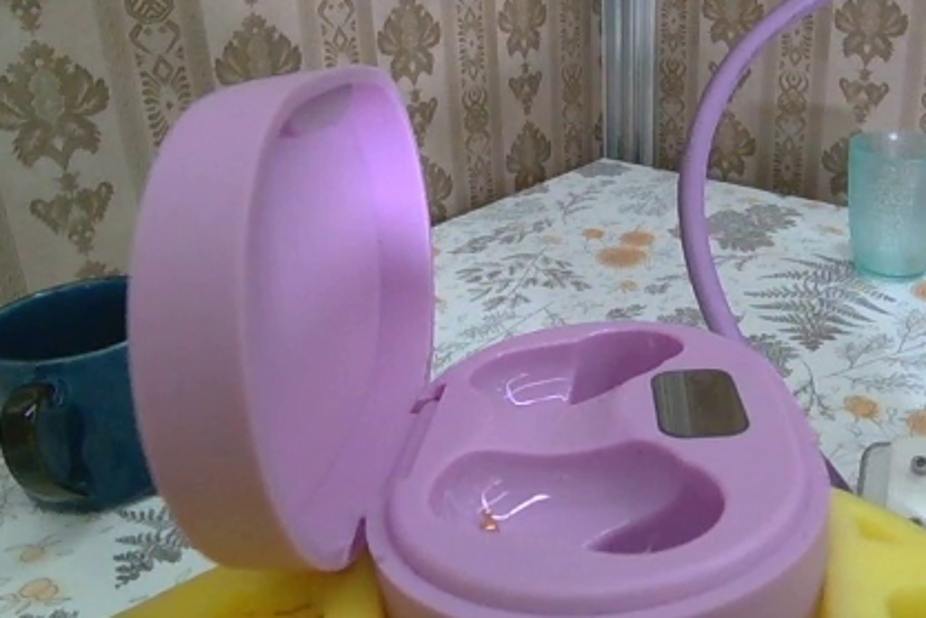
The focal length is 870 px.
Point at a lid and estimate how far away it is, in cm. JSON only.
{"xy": [283, 250], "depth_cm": 8.0}
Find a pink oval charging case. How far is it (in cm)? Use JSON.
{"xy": [589, 510], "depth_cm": 7.7}
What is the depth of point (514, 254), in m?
0.695
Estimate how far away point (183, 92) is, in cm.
56.8
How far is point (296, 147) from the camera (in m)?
0.083
